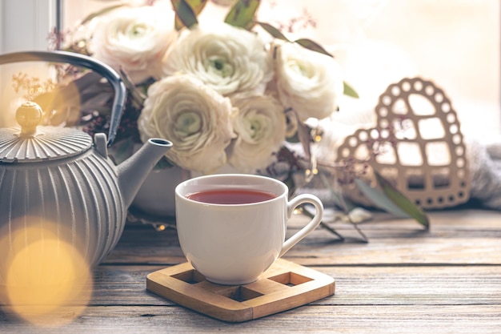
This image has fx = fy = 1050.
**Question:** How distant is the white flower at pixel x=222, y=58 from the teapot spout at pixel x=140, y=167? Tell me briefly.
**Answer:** They're about 14.4 cm apart.

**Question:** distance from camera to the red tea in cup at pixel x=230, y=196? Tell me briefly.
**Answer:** 79.3 cm or so.

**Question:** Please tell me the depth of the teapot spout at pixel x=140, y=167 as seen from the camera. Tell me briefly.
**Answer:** About 80.9 cm.

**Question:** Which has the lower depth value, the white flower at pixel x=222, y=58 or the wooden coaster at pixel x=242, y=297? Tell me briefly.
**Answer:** It's the wooden coaster.

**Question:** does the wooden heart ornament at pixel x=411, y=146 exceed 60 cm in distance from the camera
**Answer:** yes

